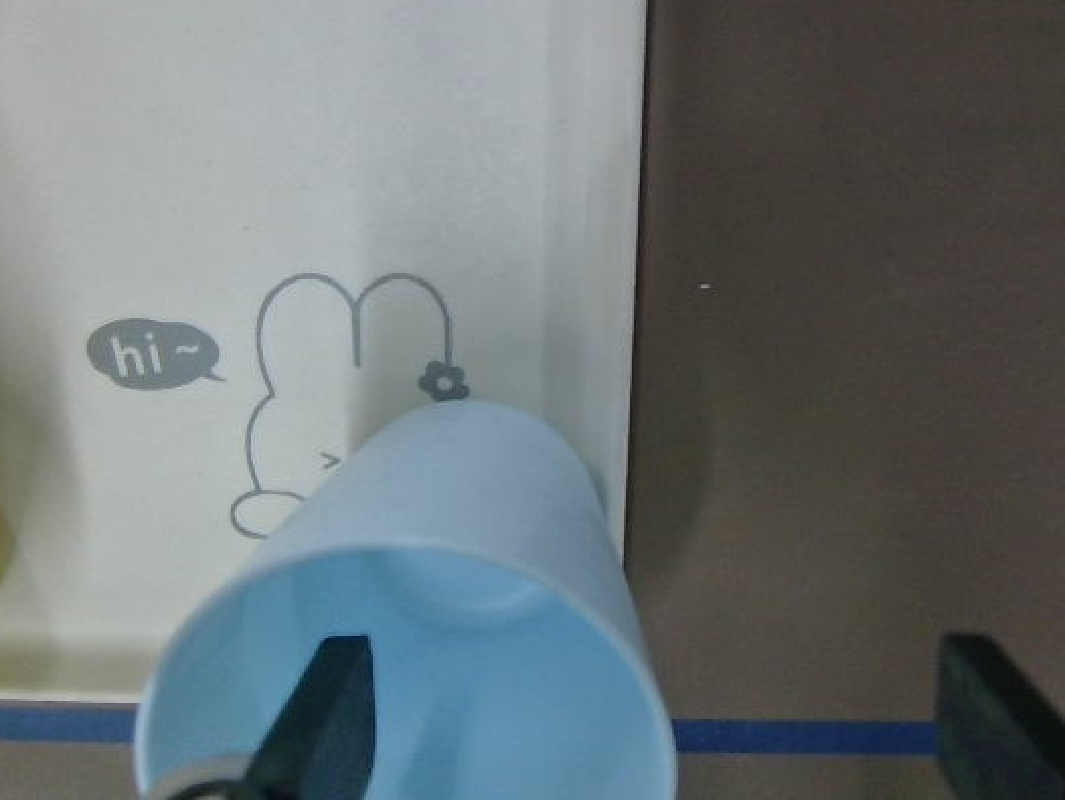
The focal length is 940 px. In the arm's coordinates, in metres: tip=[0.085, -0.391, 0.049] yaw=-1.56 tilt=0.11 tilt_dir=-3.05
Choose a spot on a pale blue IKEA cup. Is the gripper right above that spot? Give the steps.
Pale blue IKEA cup: at (454, 545)
Going straight down, the gripper lands at: (665, 654)
Gap right in the image ~ -0.031 m
Gap up in the image ~ 0.033 m
Image right, in the arm's axes = (cos(yaw), sin(yaw)) = (cos(-1.56), sin(-1.56)) = (0.011, -1.000)
Image up, in the arm's axes = (-sin(yaw), cos(yaw)) = (1.000, 0.011)
Move = gap right * image right + gap up * image up = -0.031 * (0.011, -1.000) + 0.033 * (1.000, 0.011) = (0.033, 0.031) m
New position = tip + move = (0.085, -0.391) + (0.033, 0.031) = (0.118, -0.360) m
Distance to move = sqrt(0.033**2 + 0.031**2) = 0.045 m
Lined up (within 0.02 m)? 0.045 >= 0.02, so no
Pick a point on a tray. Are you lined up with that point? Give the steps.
Tray: at (292, 92)
Going straight down, the gripper lands at: (665, 654)
Gap right in the image ~ -0.071 m
Gap up in the image ~ 0.096 m
Image right, in the arm's axes = (cos(yaw), sin(yaw)) = (cos(-1.56), sin(-1.56)) = (0.011, -1.000)
Image up, in the arm's axes = (-sin(yaw), cos(yaw)) = (1.000, 0.011)
Move = gap right * image right + gap up * image up = -0.071 * (0.011, -1.000) + 0.096 * (1.000, 0.011) = (0.095, 0.072) m
New position = tip + move = (0.085, -0.391) + (0.095, 0.072) = (0.180, -0.319) m
Distance to move = sqrt(0.095**2 + 0.072**2) = 0.119 m
Lined up (within 0.02 m)? 0.119 >= 0.02, so no
